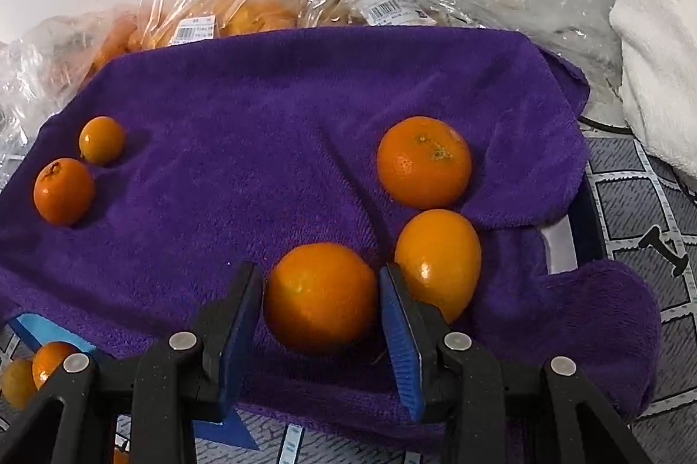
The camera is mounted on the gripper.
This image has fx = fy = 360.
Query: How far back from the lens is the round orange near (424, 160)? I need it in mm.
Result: 140 mm
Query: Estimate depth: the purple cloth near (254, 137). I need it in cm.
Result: 21.0 cm
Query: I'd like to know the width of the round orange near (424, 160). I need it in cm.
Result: 4.0 cm
